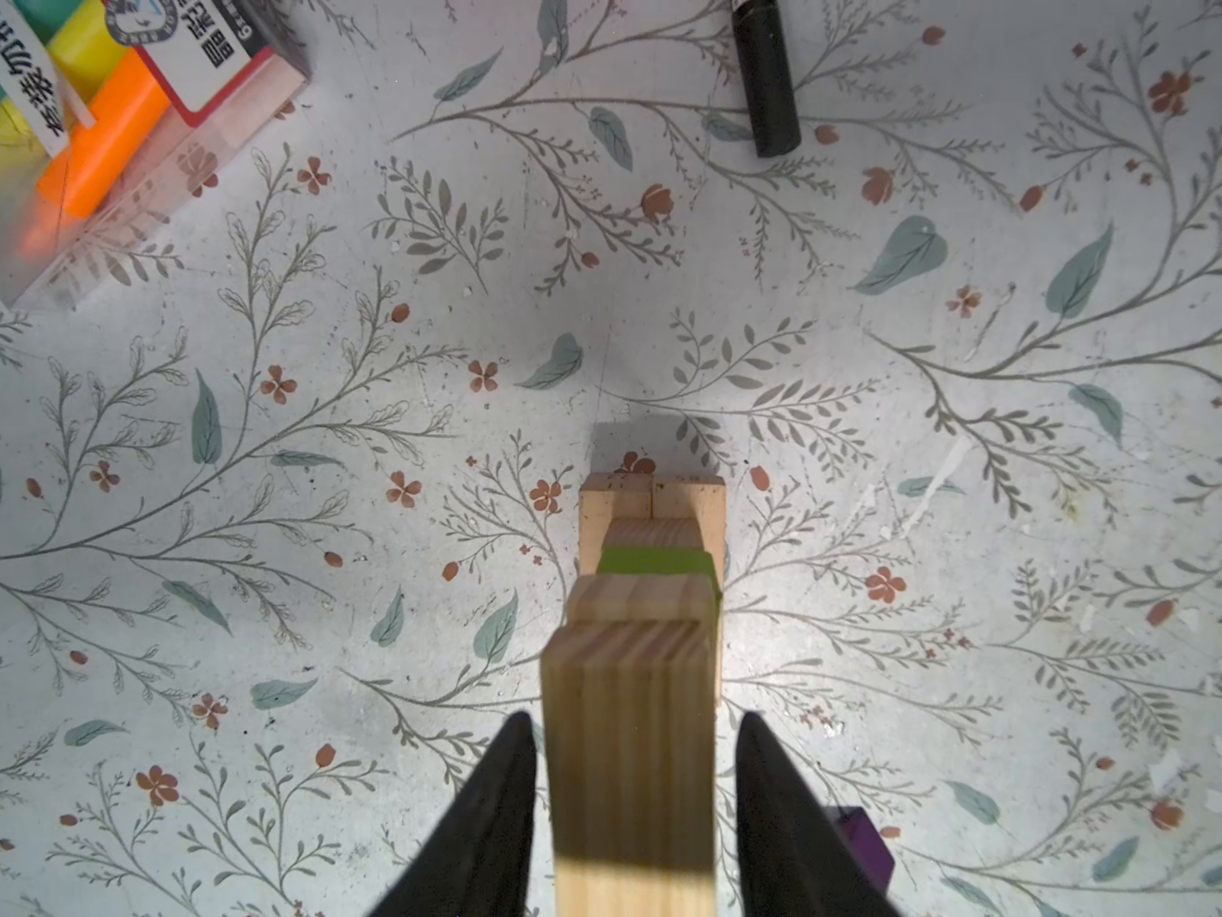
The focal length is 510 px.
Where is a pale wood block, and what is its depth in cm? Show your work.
Location: (624, 676)
Edges: (547, 768), (713, 768)
Size in pixels = 713 - 547 = 166 px
True size ~ 2.7 cm
Depth = focal length * true size / size in pixels = 510 * 2.7 / 166 = 8.3 cm
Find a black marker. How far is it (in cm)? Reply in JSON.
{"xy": [766, 68], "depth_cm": 16.6}
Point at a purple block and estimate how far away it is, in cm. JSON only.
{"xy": [858, 823], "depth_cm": 21.0}
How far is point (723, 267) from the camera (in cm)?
18.8
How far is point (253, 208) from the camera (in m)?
0.196
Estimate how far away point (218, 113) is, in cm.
17.6
